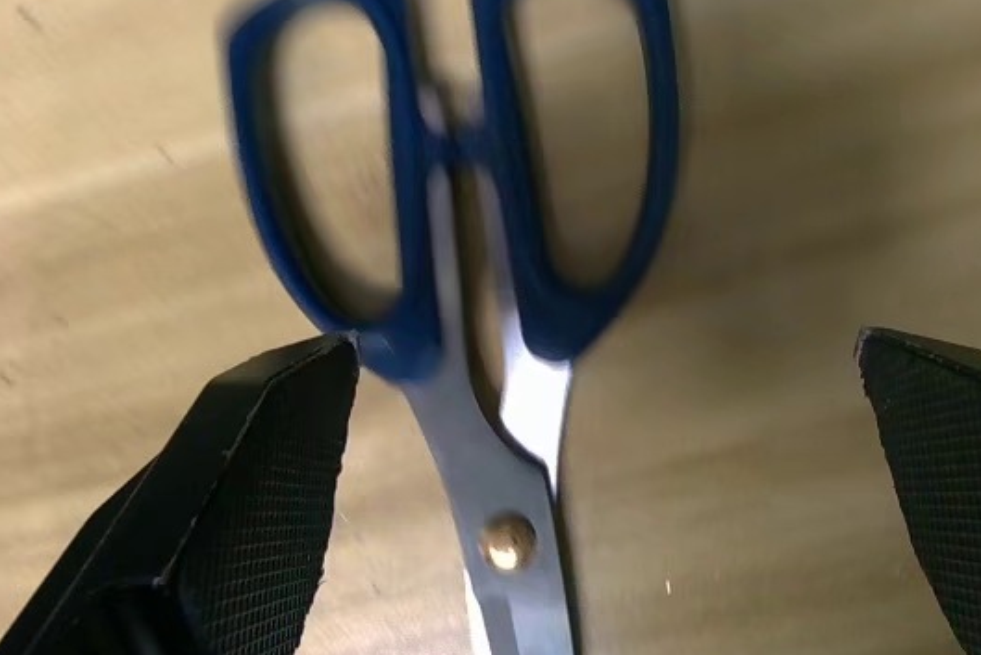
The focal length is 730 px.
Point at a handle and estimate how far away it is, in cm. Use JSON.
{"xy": [562, 314], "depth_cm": 13.7}
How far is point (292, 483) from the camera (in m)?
0.08
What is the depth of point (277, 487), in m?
0.08
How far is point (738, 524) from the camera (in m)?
0.14
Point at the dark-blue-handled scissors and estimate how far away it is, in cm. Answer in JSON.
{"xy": [499, 464], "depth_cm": 13.7}
